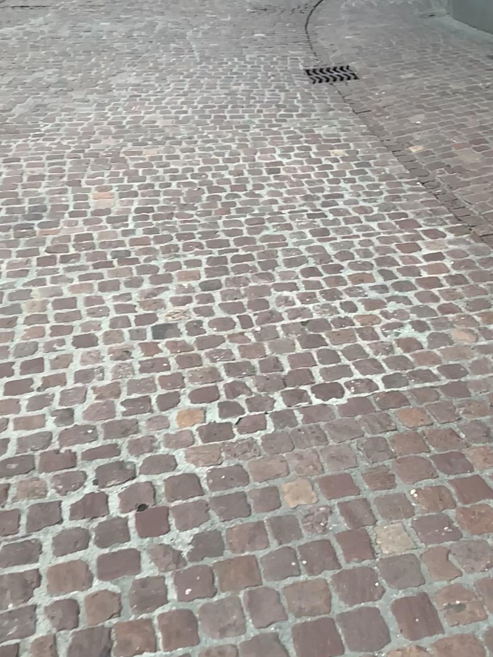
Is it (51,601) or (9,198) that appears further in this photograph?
(9,198)

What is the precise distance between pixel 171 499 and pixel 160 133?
3.23 metres

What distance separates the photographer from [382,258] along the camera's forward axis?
11.0 ft

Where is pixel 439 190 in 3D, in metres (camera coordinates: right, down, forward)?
(0.97, -0.70, 3.99)

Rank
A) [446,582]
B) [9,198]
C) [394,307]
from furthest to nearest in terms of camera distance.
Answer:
[9,198] → [394,307] → [446,582]

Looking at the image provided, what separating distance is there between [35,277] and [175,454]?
1359 millimetres

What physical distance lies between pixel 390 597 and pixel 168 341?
1.32 metres

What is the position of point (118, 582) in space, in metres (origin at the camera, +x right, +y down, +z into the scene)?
(-0.30, 0.59, 1.91)

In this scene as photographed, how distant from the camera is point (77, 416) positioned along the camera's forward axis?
2.49m

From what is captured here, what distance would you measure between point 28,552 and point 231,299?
53.7 inches

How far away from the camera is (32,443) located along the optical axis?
7.84ft

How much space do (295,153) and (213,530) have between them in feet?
9.71

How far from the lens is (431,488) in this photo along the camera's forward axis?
2.13m

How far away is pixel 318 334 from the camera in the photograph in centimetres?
285

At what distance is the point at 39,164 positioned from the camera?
14.8 ft

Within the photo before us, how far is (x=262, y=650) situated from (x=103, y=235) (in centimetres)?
235

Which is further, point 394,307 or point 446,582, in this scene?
point 394,307

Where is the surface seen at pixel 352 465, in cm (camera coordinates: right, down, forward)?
(30, 38, 223)

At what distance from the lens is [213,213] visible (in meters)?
3.87

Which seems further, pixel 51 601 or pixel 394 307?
pixel 394 307

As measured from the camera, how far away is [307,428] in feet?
7.85

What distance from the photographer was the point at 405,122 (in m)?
4.92

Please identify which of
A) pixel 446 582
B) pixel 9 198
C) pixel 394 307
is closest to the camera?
pixel 446 582
